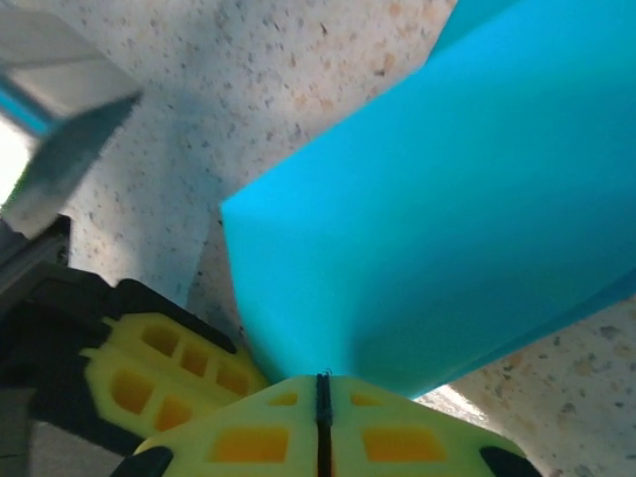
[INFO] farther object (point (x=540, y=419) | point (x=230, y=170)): point (x=230, y=170)
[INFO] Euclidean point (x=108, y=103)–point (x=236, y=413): 6 cm
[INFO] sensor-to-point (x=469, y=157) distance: 8 cm
